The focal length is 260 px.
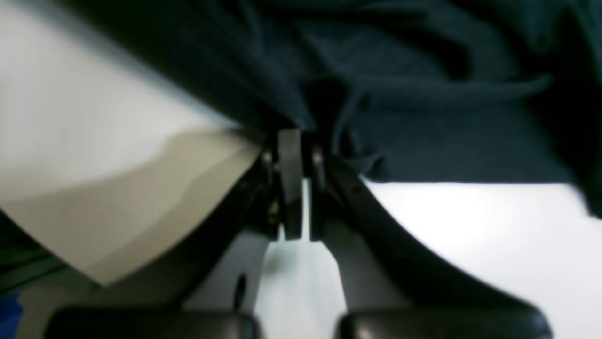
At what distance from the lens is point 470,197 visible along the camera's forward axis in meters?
0.14

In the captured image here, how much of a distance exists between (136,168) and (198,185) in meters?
0.03

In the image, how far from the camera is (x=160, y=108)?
0.387ft

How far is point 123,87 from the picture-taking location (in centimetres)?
11.6

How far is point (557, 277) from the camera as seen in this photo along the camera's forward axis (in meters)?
0.15

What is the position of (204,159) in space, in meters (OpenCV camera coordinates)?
(-0.045, -0.005, 0.120)

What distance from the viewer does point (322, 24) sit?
12.6 cm

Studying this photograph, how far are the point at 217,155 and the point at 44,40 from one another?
8.9cm

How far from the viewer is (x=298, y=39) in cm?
12.5

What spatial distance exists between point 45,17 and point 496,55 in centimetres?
22.1

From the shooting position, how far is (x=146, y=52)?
11.6cm

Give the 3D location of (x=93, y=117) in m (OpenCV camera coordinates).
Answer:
(-0.091, -0.023, 0.112)

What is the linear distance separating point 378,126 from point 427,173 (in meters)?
0.03

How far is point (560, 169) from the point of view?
144 millimetres

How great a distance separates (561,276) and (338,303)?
13.7cm

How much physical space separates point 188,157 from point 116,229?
43 millimetres

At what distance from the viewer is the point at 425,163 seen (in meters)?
0.13

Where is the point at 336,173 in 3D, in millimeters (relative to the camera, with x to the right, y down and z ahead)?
(12, 1, 88)
